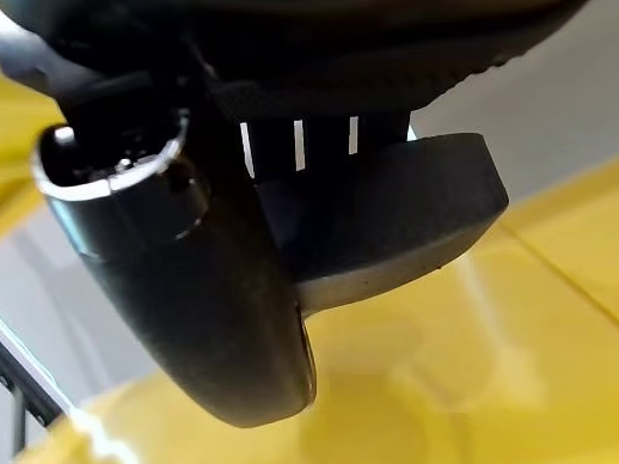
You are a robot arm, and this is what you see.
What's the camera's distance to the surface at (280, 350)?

7.4 centimetres.

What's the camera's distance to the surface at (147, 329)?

6.6 centimetres.

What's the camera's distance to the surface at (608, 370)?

15.4 centimetres.

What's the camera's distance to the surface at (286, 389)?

7.9 centimetres.

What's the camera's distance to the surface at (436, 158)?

9.2 centimetres.

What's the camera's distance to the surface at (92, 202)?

5.0 centimetres.

